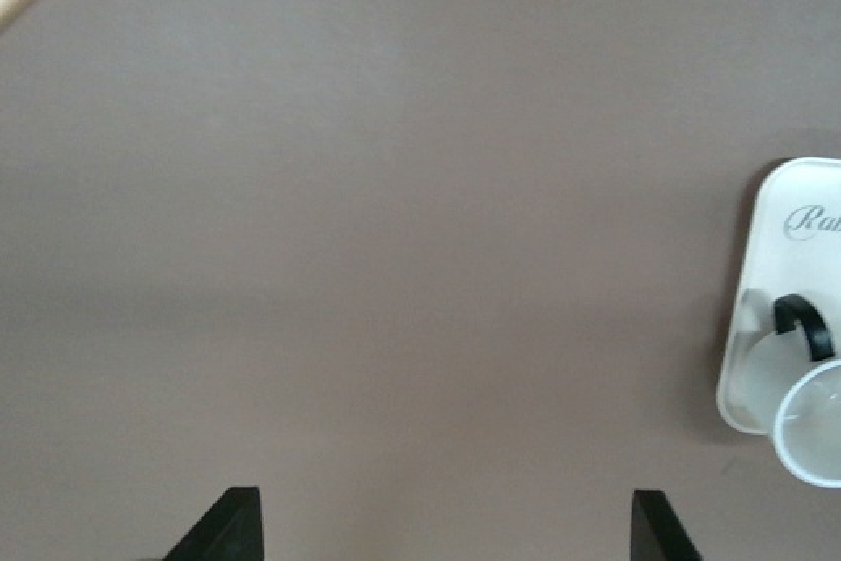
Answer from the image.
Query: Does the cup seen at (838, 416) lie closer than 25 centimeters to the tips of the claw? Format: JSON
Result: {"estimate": false}
